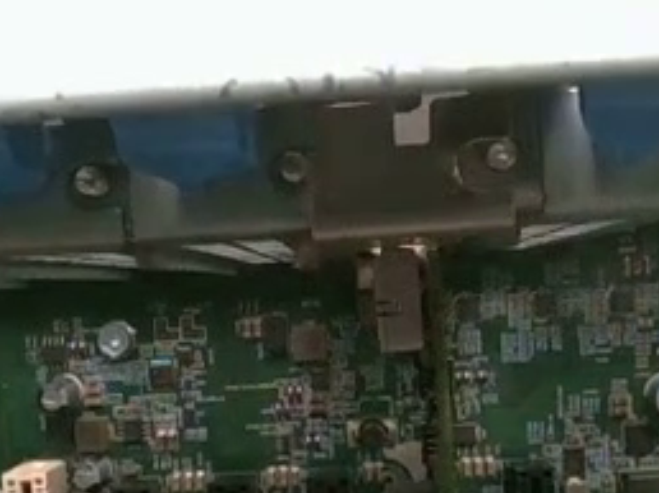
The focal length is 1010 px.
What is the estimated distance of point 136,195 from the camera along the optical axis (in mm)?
101

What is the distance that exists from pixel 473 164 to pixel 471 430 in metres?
0.115

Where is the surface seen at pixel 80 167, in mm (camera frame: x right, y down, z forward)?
(-24, -8, 101)

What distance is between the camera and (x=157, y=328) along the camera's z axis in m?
0.210

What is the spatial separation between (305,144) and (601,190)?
0.097 feet

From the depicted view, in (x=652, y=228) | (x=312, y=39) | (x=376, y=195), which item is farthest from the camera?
(x=652, y=228)

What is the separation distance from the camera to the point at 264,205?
10.2 centimetres

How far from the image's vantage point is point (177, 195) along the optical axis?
0.334 feet

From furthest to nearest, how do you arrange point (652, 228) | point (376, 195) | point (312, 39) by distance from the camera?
1. point (652, 228)
2. point (376, 195)
3. point (312, 39)

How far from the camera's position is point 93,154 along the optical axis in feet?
0.330

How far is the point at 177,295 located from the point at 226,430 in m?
0.030

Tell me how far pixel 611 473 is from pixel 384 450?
0.157 feet

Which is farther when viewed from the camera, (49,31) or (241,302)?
(241,302)

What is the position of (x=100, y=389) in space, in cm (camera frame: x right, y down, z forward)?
(-4.8, 3.0, 21.0)

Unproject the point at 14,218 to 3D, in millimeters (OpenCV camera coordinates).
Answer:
(-32, -3, 103)

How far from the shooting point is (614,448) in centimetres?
20.5

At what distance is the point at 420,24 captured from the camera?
6.1 cm

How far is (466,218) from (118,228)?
0.035 m

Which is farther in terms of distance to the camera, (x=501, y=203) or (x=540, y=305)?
(x=540, y=305)

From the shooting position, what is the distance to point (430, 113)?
10.2 centimetres

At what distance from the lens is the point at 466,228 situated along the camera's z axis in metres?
0.103

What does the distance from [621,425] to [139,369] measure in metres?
0.101

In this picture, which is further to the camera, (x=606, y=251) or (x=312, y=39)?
(x=606, y=251)
